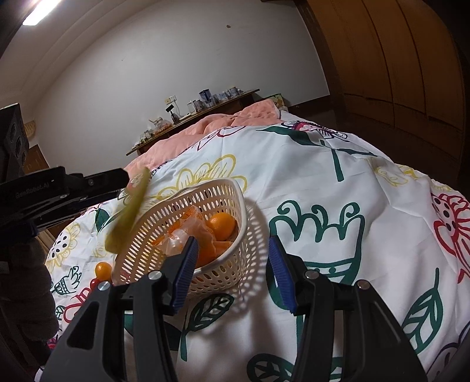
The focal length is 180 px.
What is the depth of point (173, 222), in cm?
27.0
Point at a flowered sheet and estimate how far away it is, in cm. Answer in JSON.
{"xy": [358, 215], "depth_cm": 13.2}
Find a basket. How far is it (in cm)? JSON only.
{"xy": [217, 195], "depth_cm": 25.7}
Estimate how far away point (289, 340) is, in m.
0.08
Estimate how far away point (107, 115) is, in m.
2.20
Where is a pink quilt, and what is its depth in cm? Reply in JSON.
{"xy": [263, 113], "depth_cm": 104.6}
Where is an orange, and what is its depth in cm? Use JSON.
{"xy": [221, 223], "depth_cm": 23.4}
